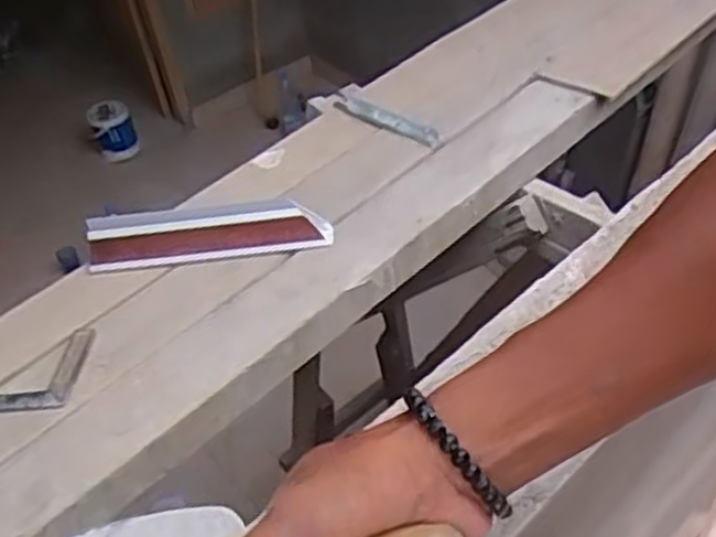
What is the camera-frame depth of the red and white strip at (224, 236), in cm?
119.5
